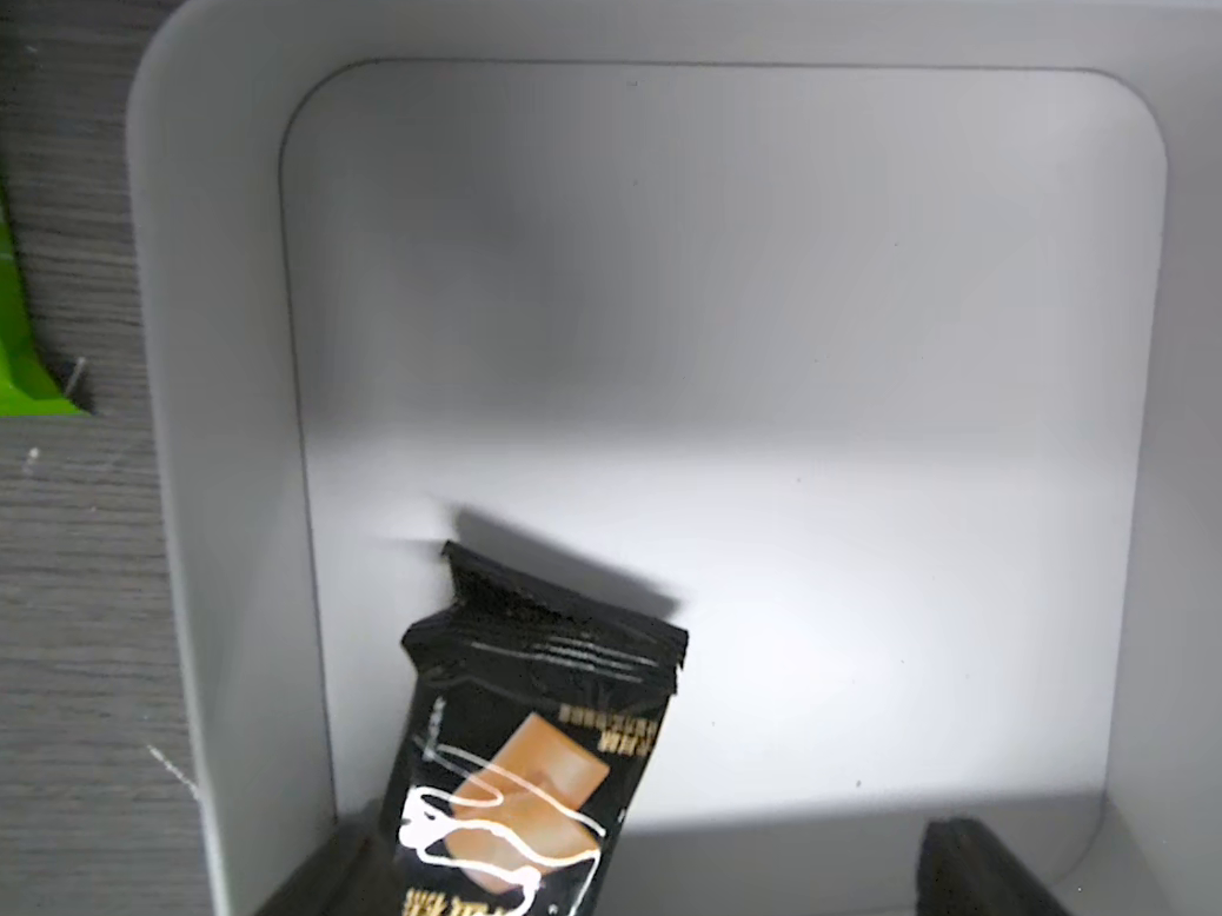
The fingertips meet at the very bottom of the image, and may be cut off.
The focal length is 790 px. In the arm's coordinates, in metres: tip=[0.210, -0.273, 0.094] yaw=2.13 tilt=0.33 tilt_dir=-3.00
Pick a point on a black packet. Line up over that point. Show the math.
Black packet: at (518, 816)
Where the gripper would land: (593, 669)
Gap right in the image ≈ -0.015 m
Gap up in the image ≈ -0.024 m
Image right, in the arm's axes = (cos(yaw), sin(yaw)) = (cos(2.13), sin(2.13)) = (-0.531, 0.848)
Image up, in the arm's axes = (-sin(yaw), cos(yaw)) = (-0.848, -0.531)
Move = gap right × image right + gap up × image up = -0.015 × (-0.531, 0.848) + (-0.024) × (-0.848, -0.531) = (0.028, 0.000) m
Goal = tip + move = (0.210, -0.273) + (0.028, 0.000) = (0.238, -0.273) m
Distance to move = √(0.028² + 0.000²) = 0.028 m
Lined up to begin with (within 0.02 m)? 0.028 ≥ 0.02, so no
